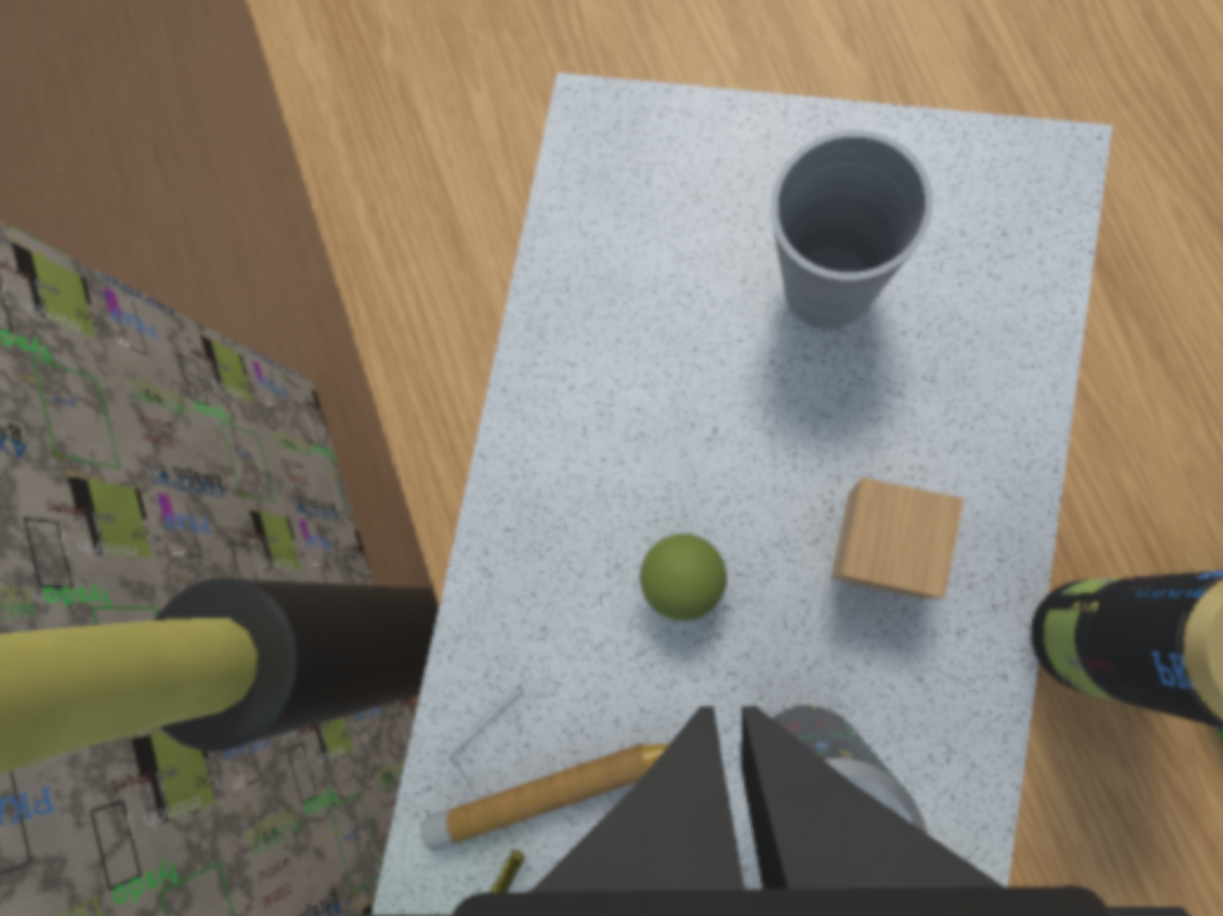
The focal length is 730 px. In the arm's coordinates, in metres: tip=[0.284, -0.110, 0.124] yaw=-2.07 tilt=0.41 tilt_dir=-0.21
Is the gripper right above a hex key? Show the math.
Hex key: at (473, 733)
Spot straight below the gripper: (738, 659)
Error right in the picture ≈ -0.137 m
Error up in the picture ≈ -0.037 m
Picture right, in the arm's axes = (cos(yaw), sin(yaw)) = (cos(-2.07), sin(-2.07)) = (-0.479, -0.878)
Picture up, in the arm's axes = (-sin(yaw), cos(yaw)) = (0.878, -0.479)
Move = error right · picture right + error up · picture up = -0.137 · (-0.479, -0.878) + (-0.037) · (0.878, -0.479) = (0.033, 0.138) m
Target = tip + move = (0.284, -0.110) + (0.033, 0.138) = (0.317, 0.028) m
Length of the move = √(0.033² + 0.138²) = 0.142 m
Lined up (within 0.02 m)? 0.142 ≥ 0.02, so no
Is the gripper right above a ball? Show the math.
Ball: at (683, 577)
Spot straight below the gripper: (738, 659)
Error right in the picture ≈ -0.024 m
Error up in the picture ≈ 0.040 m
Picture right, in the arm's axes = (cos(yaw), sin(yaw)) = (cos(-2.07), sin(-2.07)) = (-0.479, -0.878)
Picture up, in the arm's axes = (-sin(yaw), cos(yaw)) = (0.878, -0.479)
Move = error right · picture right + error up · picture up = -0.024 · (-0.479, -0.878) + 0.040 · (0.878, -0.479) = (0.047, 0.002) m
Target = tip + move = (0.284, -0.110) + (0.047, 0.002) = (0.331, -0.108) m
Length of the move = √(0.047² + 0.002²) = 0.047 m
Lined up (within 0.02 m)? 0.047 ≥ 0.02, so no
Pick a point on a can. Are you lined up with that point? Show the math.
Can: at (1212, 648)
Spot straight below the gripper: (738, 659)
Error right in the picture ≈ 0.145 m
Error up in the picture ≈ 0.013 m
Picture right, in the arm's axes = (cos(yaw), sin(yaw)) = (cos(-2.07), sin(-2.07)) = (-0.479, -0.878)
Picture up, in the arm's axes = (-sin(yaw), cos(yaw)) = (0.878, -0.479)
Move = error right · picture right + error up · picture up = 0.145 · (-0.479, -0.878) + 0.013 · (0.878, -0.479) = (-0.058, -0.134) m
Target = tip + move = (0.284, -0.110) + (-0.058, -0.134) = (0.226, -0.244) m
Length of the move = √((-0.058)² + (-0.134)²) = 0.146 m
Lined up (within 0.02 m)? 0.146 ≥ 0.02, so no
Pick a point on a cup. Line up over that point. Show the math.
Cup: at (846, 223)
Spot straight below the gripper: (738, 659)
Error right in the picture ≈ 0.059 m
Error up in the picture ≈ 0.217 m
Picture right, in the arm's axes = (cos(yaw), sin(yaw)) = (cos(-2.07), sin(-2.07)) = (-0.479, -0.878)
Picture up, in the arm's axes = (-sin(yaw), cos(yaw)) = (0.878, -0.479)
Move = error right · picture right + error up · picture up = 0.059 · (-0.479, -0.878) + 0.217 · (0.878, -0.479) = (0.162, -0.156) m
Target = tip + move = (0.284, -0.110) + (0.162, -0.156) = (0.446, -0.266) m
Length of the move = √(0.162² + (-0.156)²) = 0.225 m
Lined up before moving (within 0.02 m)? 0.225 ≥ 0.02, so no
